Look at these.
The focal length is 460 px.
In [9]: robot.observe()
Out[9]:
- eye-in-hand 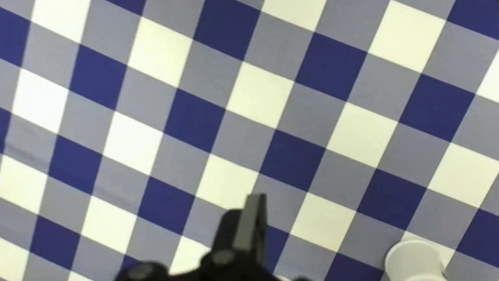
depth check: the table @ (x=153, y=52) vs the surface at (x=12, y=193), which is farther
That's the surface at (x=12, y=193).
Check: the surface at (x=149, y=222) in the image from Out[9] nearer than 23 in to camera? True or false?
True.
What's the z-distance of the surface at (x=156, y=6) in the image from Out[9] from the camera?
Around 14.7 in.
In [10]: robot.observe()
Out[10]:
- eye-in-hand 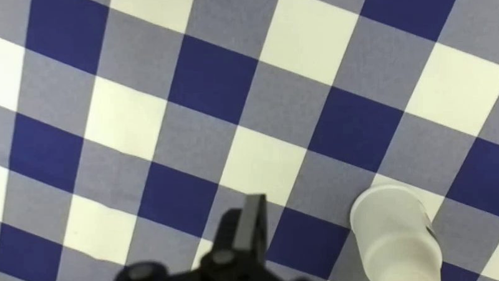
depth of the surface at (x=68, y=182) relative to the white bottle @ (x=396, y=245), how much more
Something like 3.7 in.
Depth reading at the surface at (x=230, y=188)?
About 11.3 in from the camera.
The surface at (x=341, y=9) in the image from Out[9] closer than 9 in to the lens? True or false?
False.
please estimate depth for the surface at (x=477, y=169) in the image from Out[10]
It's 10.0 in away.
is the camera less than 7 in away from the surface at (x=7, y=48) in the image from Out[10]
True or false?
False.
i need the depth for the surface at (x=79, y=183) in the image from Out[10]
Around 12.1 in.
